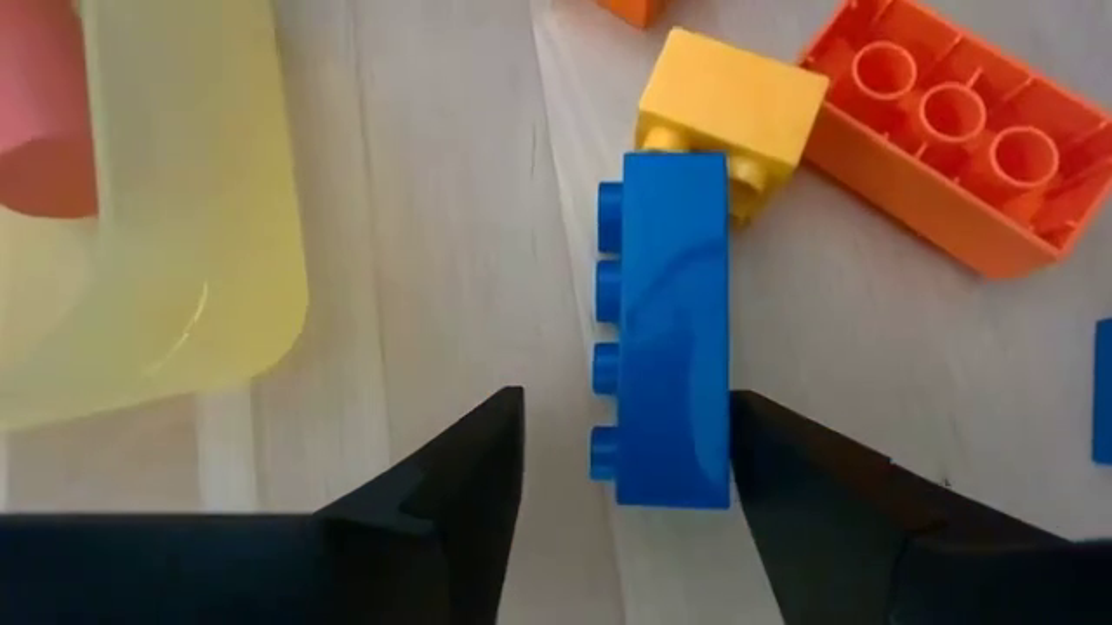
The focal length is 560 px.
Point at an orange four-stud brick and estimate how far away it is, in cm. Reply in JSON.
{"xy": [947, 129], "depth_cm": 11.7}
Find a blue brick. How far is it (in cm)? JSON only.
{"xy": [669, 330], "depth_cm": 9.9}
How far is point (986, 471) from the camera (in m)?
0.12
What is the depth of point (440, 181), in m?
0.14
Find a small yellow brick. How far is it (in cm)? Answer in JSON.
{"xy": [730, 108], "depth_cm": 10.7}
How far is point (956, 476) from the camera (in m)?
0.12
